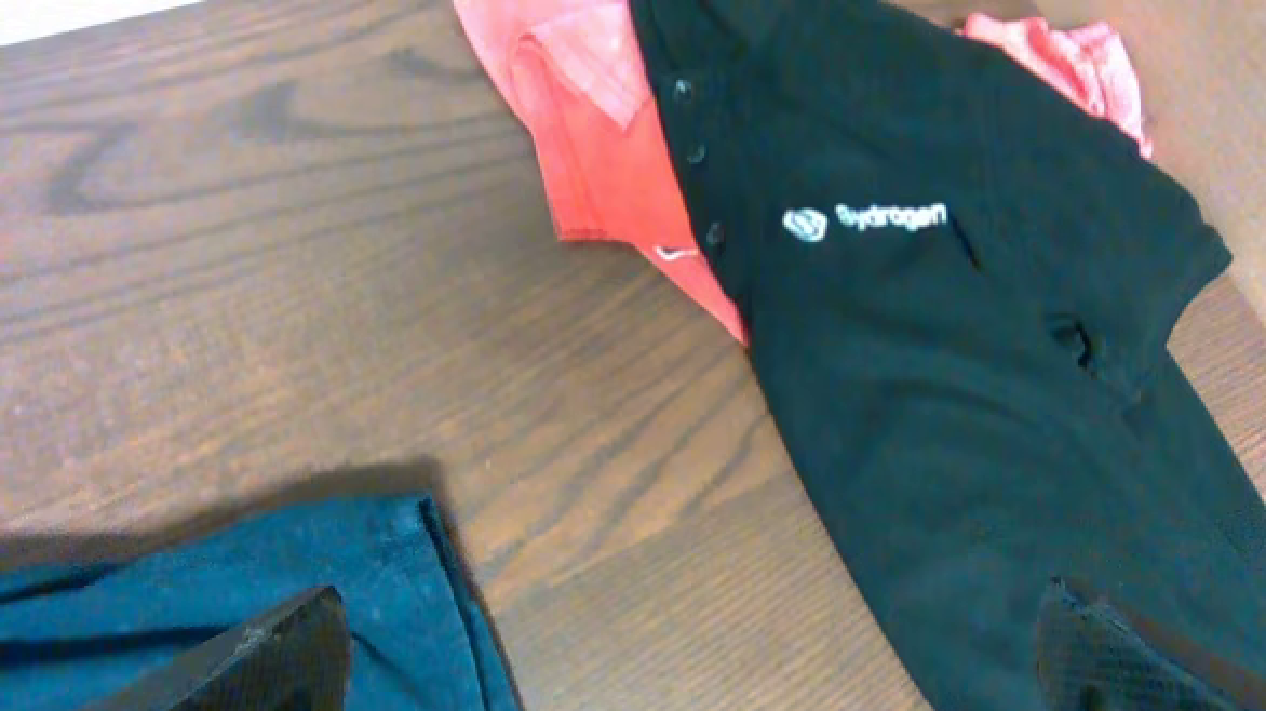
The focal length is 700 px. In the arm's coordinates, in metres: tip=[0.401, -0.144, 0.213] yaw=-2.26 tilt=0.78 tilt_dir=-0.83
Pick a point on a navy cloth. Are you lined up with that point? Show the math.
Navy cloth: at (98, 623)
Where the gripper would land if lowered vertically: (612, 639)
Offset right in the image ≈ -0.191 m
Offset up in the image ≈ 0.003 m
Image right, in the arm's axes = (cos(yaw), sin(yaw)) = (cos(-2.26), sin(-2.26)) = (-0.636, -0.772)
Image up, in the arm's axes = (-sin(yaw), cos(yaw)) = (0.772, -0.636)
Move = offset right × image right + offset up × image up = -0.191 × (-0.636, -0.772) + 0.003 × (0.772, -0.636) = (0.124, 0.146) m
New position = tip + move = (0.401, -0.144) + (0.124, 0.146) = (0.525, 0.002) m
Length of the move = √(0.124² + 0.146²) = 0.192 m
Lined up (within 0.02 m)? 0.192 ≥ 0.02, so no
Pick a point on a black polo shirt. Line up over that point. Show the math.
Black polo shirt: at (958, 249)
Where the gripper would land if lowered vertically: (612, 639)
Offset right in the image ≈ 0.166 m
Offset up in the image ≈ 0.190 m
Image right, in the arm's axes = (cos(yaw), sin(yaw)) = (cos(-2.26), sin(-2.26)) = (-0.636, -0.772)
Image up, in the arm's axes = (-sin(yaw), cos(yaw)) = (0.772, -0.636)
Move = offset right × image right + offset up × image up = 0.166 × (-0.636, -0.772) + 0.190 × (0.772, -0.636) = (0.041, -0.249) m
New position = tip + move = (0.401, -0.144) + (0.041, -0.249) = (0.442, -0.393) m
Length of the move = √(0.041² + (-0.249)²) = 0.252 m
Lined up to begin with (within 0.02 m)? 0.252 ≥ 0.02, so no
